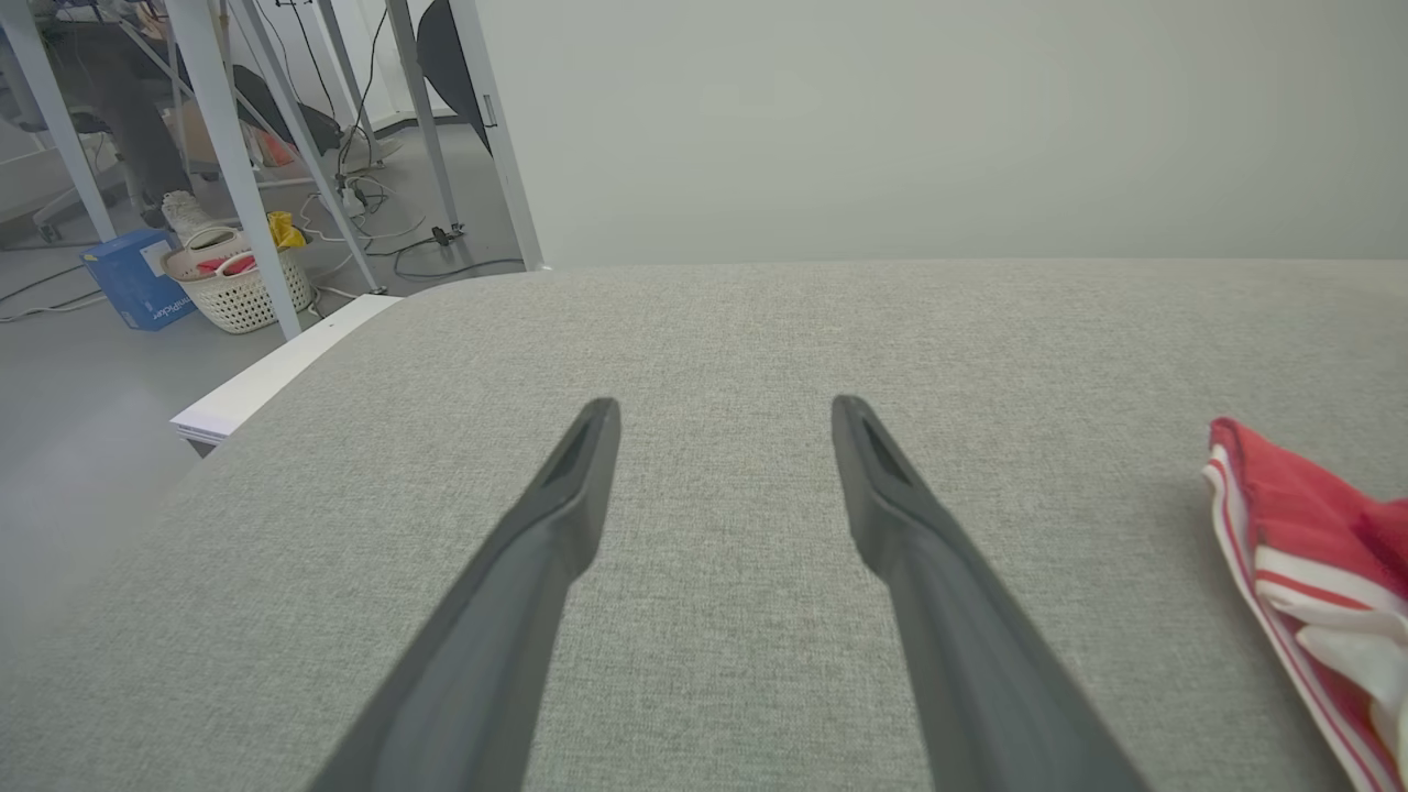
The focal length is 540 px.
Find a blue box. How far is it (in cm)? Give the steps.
Position in the image: (149, 298)
Edge pixels: (121, 236), (161, 327)
Apparent size = sqrt((161 - 121)**2 + (327 - 236)**2) = 99 px
True size ~ 22.5 cm
Depth = focal length * true size / apparent size = 540 * 22.5 / 99 = 122.7 cm
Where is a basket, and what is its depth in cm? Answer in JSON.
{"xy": [232, 300], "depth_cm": 115.2}
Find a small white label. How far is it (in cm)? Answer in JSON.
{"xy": [154, 251], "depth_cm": 122.4}
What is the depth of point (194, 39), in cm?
74.0
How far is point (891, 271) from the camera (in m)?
0.398
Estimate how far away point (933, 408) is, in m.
0.259
